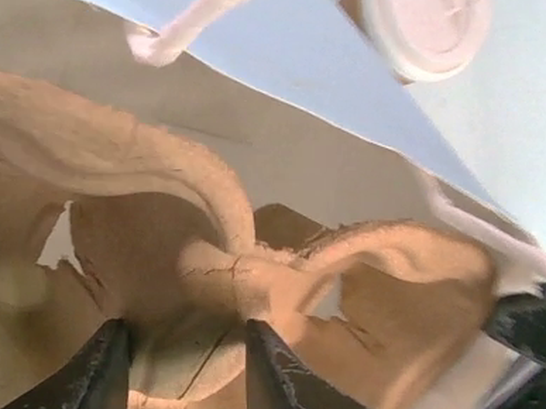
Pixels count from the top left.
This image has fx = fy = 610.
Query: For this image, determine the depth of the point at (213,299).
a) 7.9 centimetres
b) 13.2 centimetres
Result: b)
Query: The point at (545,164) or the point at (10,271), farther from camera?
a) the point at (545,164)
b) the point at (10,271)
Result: a)
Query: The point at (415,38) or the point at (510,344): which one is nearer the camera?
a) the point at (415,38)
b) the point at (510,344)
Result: b)
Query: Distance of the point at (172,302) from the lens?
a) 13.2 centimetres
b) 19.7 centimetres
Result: a)
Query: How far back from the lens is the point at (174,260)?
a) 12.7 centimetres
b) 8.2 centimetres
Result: a)
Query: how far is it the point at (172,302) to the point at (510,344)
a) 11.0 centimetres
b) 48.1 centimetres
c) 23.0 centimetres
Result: a)
